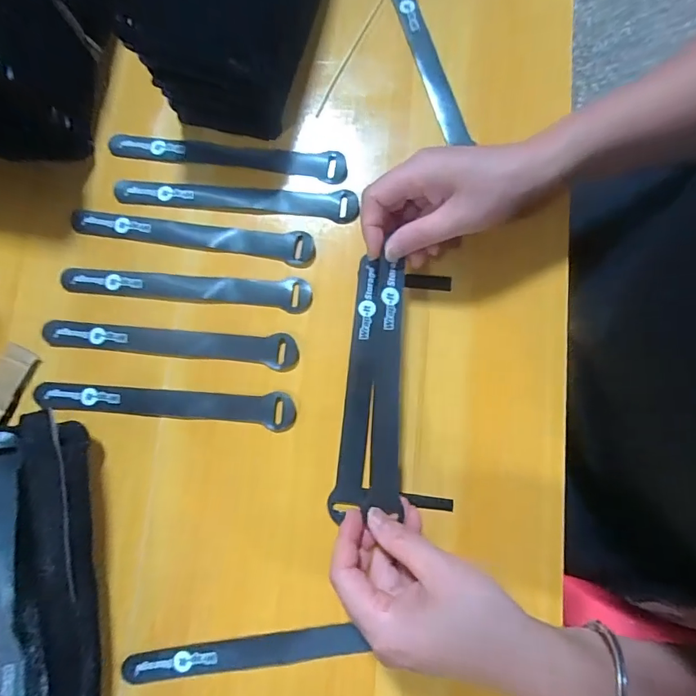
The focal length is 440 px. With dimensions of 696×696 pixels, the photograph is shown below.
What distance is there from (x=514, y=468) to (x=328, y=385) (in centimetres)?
15.1

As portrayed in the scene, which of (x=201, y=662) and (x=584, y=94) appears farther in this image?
(x=584, y=94)

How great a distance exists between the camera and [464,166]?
27.9 cm

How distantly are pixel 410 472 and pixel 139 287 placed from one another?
0.26m

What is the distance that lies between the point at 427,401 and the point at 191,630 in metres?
0.24

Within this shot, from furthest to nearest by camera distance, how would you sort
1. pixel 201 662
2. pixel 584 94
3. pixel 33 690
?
pixel 584 94 → pixel 201 662 → pixel 33 690

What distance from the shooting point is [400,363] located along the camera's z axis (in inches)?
13.48

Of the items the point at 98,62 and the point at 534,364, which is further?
the point at 98,62

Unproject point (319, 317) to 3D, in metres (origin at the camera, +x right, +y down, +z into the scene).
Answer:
(-0.022, -0.023, 0.345)

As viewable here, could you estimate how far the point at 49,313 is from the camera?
0.37 meters

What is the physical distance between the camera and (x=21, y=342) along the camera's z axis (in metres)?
0.37

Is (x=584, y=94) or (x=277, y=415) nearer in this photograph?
(x=277, y=415)

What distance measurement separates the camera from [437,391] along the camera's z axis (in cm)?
33.9

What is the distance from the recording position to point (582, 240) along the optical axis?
1.065 ft

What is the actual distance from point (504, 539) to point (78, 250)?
1.351ft

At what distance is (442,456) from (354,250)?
0.17 m

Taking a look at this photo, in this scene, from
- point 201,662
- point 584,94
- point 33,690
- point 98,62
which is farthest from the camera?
point 584,94

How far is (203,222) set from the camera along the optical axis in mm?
370

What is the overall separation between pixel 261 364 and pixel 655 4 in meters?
1.41

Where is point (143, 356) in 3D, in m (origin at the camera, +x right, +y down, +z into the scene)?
(-0.164, 0.007, 0.356)

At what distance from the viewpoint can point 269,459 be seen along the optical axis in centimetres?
33.4

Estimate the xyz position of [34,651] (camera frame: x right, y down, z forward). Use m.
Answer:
(-0.194, 0.188, 0.274)

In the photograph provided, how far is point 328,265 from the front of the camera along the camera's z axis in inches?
13.91
